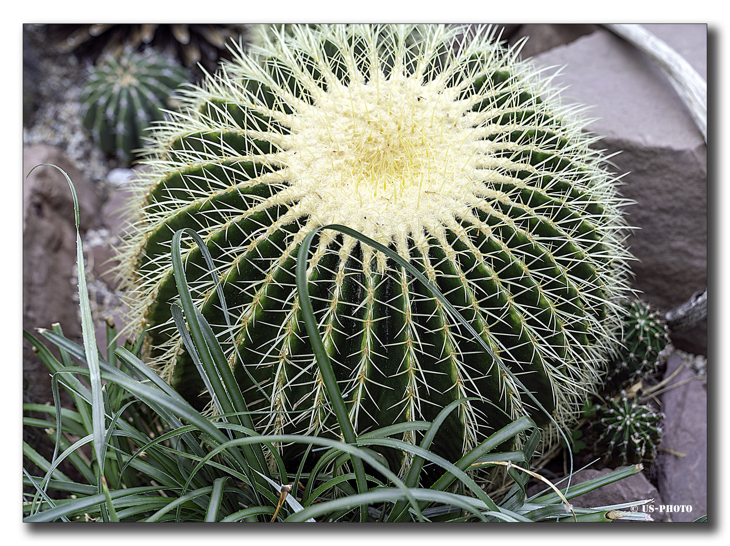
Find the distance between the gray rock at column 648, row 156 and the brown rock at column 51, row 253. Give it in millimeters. 618
